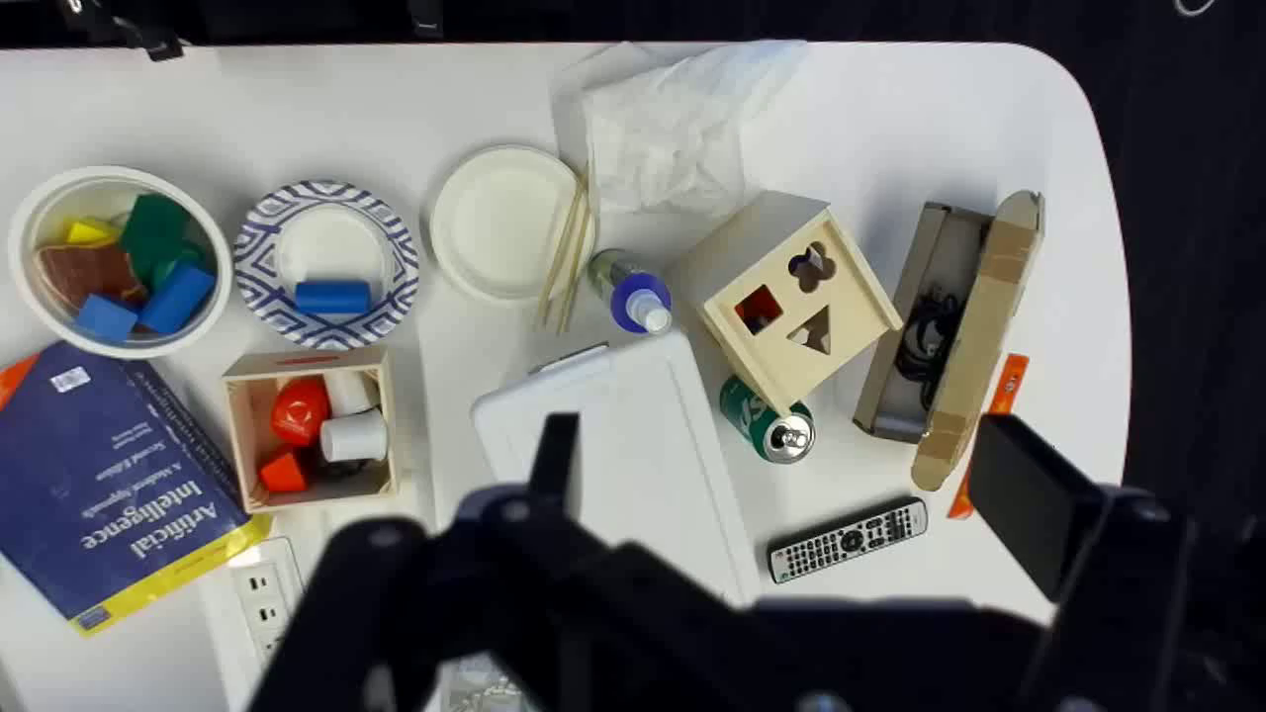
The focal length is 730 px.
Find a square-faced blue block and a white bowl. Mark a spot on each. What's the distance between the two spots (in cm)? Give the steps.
Square-faced blue block: pixel (107, 317), depth ≈ 59.4 cm
White bowl: pixel (94, 191), depth ≈ 58.9 cm
Offset in the image plane ≈ 10.3 cm
Depth offset = 59.4 - 58.9 = 0.5 cm
Distance = sqrt(offset in the image plane^2 + depth offset^2) = sqrt(10.3^2 + 0.5^2) = 10.3 cm
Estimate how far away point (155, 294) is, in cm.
60.2
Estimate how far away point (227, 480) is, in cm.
69.8
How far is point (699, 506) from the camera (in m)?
0.731
